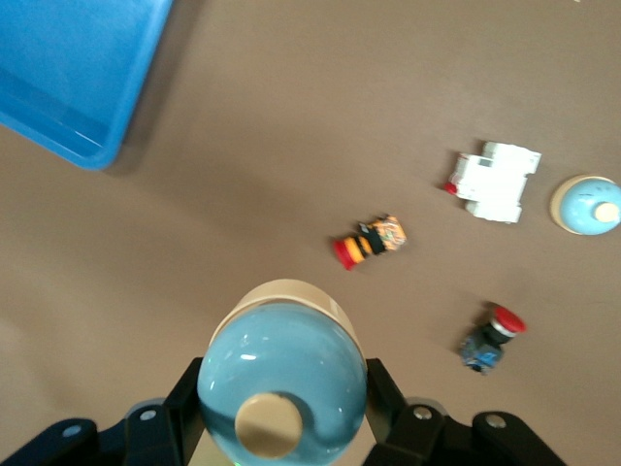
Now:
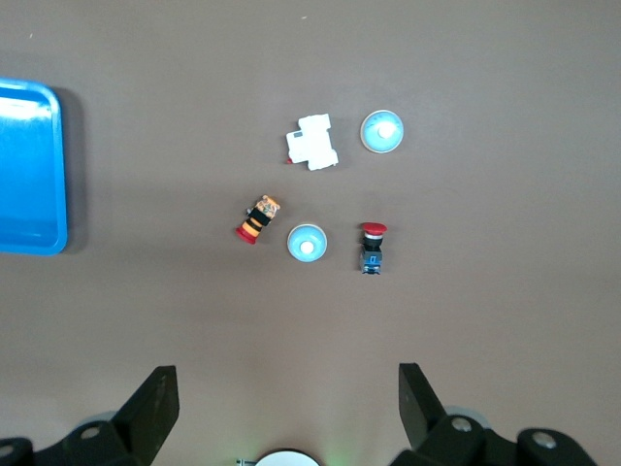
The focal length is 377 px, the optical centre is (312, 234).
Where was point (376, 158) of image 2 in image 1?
[557, 234]
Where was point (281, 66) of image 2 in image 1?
[504, 57]
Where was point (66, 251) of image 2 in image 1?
[107, 171]
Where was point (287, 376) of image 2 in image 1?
hidden
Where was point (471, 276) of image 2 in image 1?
[584, 419]
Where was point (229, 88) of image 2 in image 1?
[417, 55]
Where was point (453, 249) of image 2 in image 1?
[582, 381]
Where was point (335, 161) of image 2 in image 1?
[512, 220]
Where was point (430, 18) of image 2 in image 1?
out of view
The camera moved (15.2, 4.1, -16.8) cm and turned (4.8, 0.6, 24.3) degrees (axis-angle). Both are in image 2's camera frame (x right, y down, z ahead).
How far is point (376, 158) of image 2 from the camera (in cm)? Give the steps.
In image 1: (557, 234)
Lens distortion: small
Corrected for the turn = (557, 234) rotated by (-4.8, -0.6, -24.3) degrees = (535, 166)
Parallax in x = 535 - 376 = 159 px
Pixels from centre = 535 - 312 = 223 px
Depth = (focal length · move right - pixels from centre · move ahead) / parallax = (377 · 15.2 - 223 · (-16.8)) / 159 = (5730.4 - (-3746.4)) / 159 = 9476.8 / 159 = 59.6 cm
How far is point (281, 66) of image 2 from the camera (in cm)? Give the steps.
In image 1: (504, 57)
Lens distortion: small
Corrected for the turn = (504, 57) rotated by (-4.8, -0.6, -24.3) degrees = (412, 35)
Parallax in x = 412 - 281 = 131 px
Pixels from centre = 412 - 312 = 100 px
Depth = (focal length · move right - pixels from centre · move ahead) / parallax = (377 · 15.2 - 100 · (-16.8)) / 131 = (5730.4 - (-1680)) / 131 = 7410.4 / 131 = 56.6 cm
